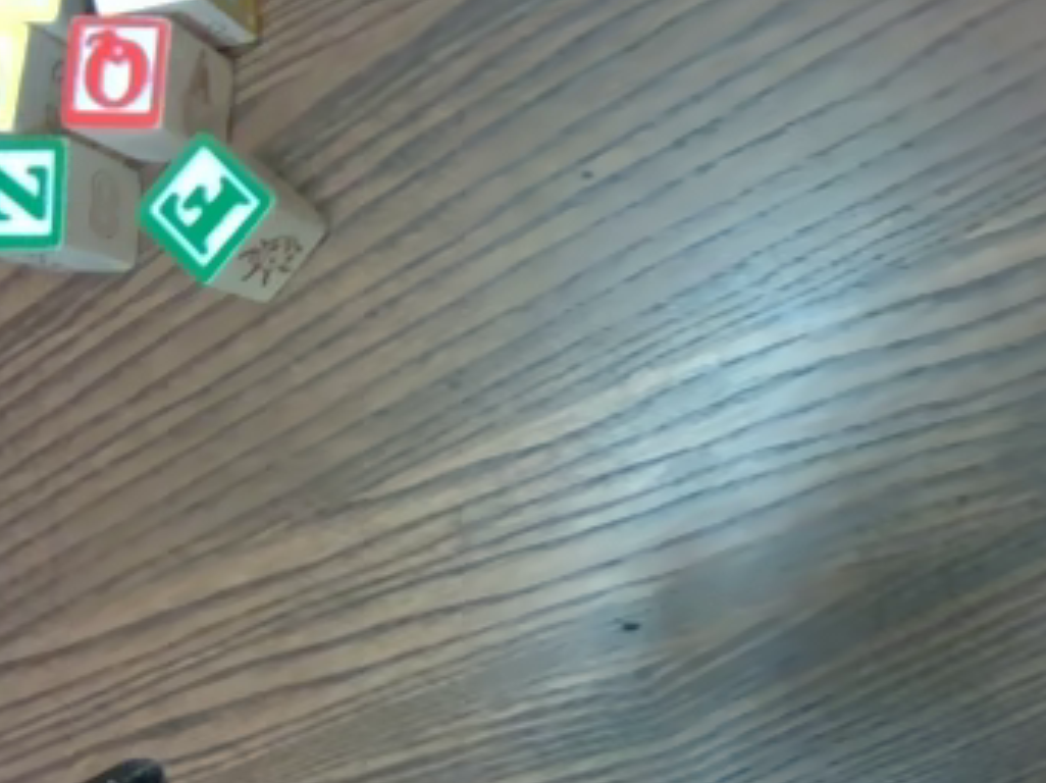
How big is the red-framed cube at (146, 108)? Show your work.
Physical span ≈ 3.7 cm
Endpoints: (146, 16), (146, 160)
Span in the image = 160 - 16 = 144 px
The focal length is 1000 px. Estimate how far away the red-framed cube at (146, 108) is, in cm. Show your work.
Depth = focal length * physical span / span in the image = 1000 * 3.7 / 144 = 25.7 cm
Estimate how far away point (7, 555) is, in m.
0.298
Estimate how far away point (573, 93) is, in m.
0.273
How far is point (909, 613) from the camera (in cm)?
25.6
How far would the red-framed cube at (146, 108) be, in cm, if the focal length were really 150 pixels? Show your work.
Depth = focal length * physical span / span in the image = 150 * 3.7 / 144 = 3.9 cm
